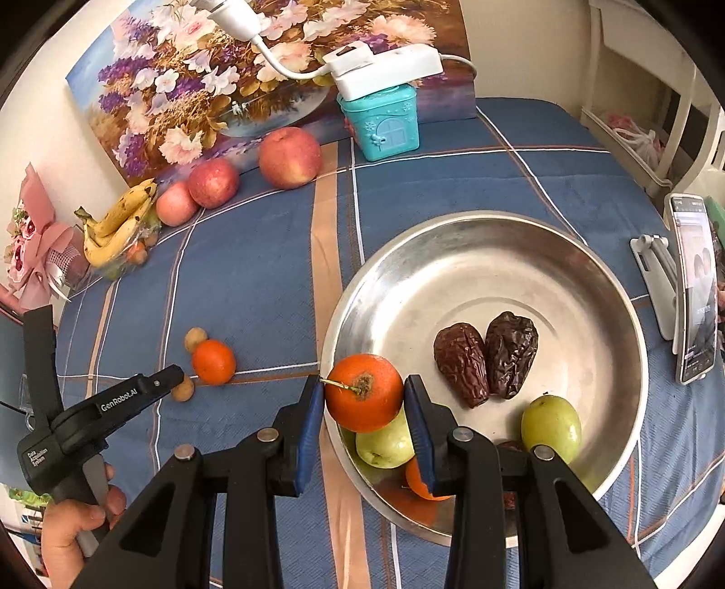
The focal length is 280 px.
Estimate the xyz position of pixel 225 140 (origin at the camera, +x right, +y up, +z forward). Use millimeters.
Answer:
(-197, 247, 312)

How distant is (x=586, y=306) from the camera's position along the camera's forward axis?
0.530 ft

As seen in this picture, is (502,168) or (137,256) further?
(137,256)

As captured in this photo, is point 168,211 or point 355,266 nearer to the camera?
point 355,266

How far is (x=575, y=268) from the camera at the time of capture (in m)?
0.165

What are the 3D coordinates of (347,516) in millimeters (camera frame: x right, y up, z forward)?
(-9, -140, 152)

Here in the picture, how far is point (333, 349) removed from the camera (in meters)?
0.174

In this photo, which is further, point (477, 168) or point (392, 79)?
point (477, 168)

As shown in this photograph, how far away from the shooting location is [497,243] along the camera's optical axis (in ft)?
0.640

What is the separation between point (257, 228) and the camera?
28.2 centimetres

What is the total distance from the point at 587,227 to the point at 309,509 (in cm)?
34.0

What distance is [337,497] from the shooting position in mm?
160

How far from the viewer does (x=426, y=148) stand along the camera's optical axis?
0.929ft

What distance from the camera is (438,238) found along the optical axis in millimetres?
198

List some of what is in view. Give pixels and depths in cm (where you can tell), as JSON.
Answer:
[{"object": "teal box", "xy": [385, 122], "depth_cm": 24.6}, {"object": "steel plate", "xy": [498, 263], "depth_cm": 19.8}, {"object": "stand", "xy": [693, 290]}]

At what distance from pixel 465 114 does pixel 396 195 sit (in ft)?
0.656

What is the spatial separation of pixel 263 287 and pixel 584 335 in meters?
0.274
